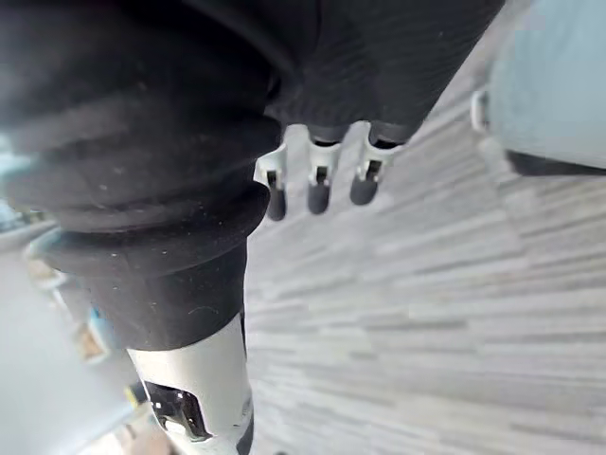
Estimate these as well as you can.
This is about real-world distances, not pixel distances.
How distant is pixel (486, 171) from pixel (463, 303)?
Close to 26.5 cm.
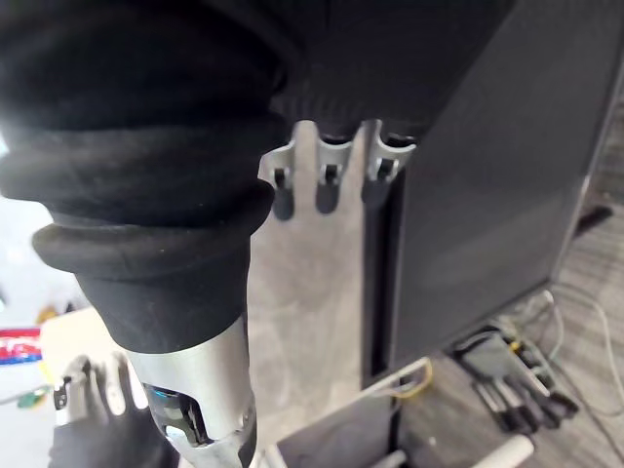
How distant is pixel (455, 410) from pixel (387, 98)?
Close to 124.2 cm.
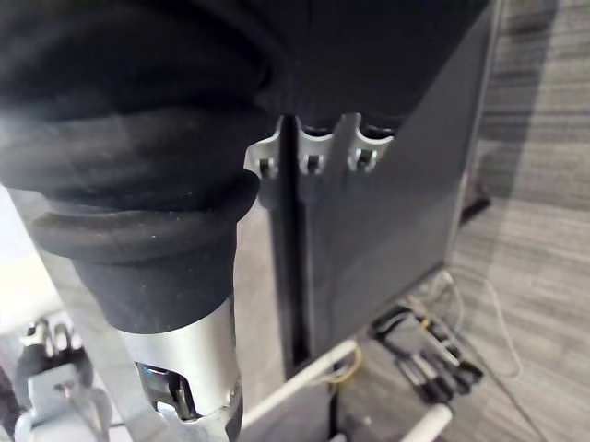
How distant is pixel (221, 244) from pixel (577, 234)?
Close to 70.9 cm.
